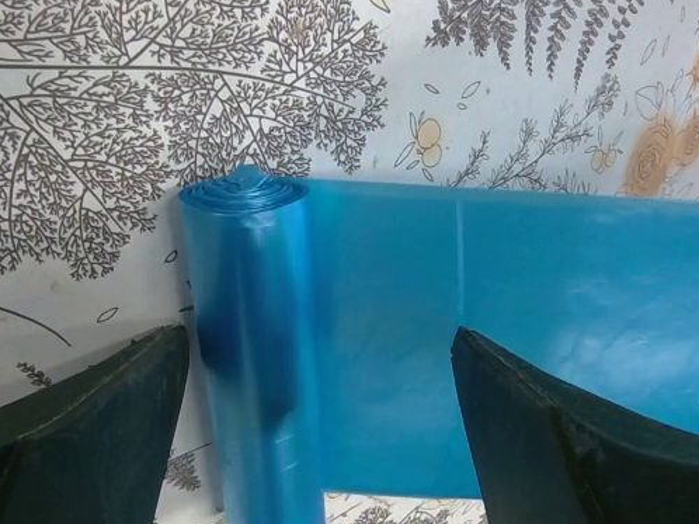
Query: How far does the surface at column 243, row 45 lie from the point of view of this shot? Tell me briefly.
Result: 134 mm from the camera.
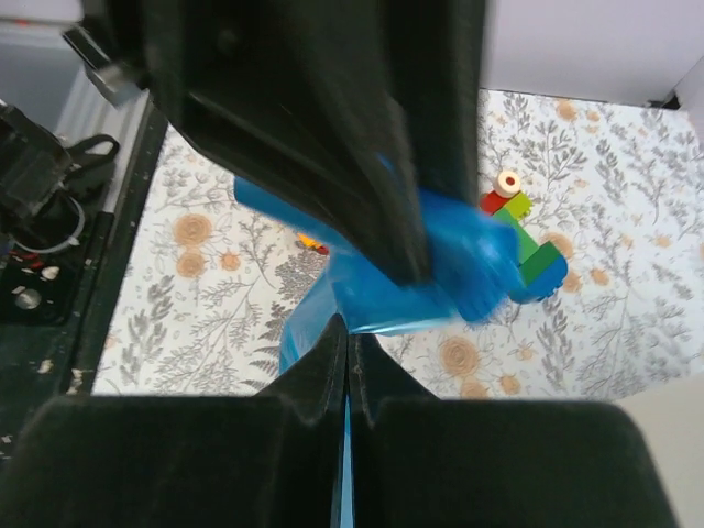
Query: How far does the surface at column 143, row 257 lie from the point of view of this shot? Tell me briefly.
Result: 435 mm from the camera.
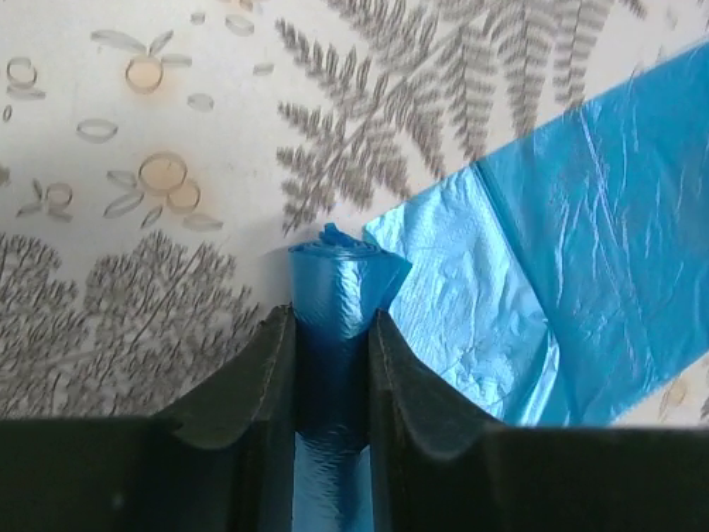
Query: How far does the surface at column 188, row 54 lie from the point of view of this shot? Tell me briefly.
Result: 134 mm from the camera.
